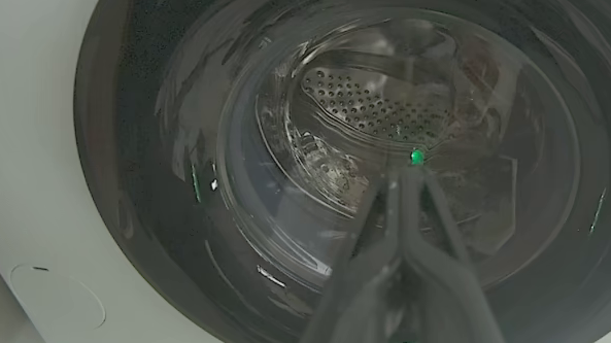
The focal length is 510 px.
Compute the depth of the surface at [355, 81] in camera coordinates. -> 17.8 inches
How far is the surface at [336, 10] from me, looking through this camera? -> 14.4 inches
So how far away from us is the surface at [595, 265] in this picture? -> 16.0 inches
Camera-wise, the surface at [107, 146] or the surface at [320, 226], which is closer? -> The surface at [107, 146]
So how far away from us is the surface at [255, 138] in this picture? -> 19.1 inches
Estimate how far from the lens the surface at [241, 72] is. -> 16.6 inches
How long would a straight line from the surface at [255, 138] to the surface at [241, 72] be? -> 3.1 inches
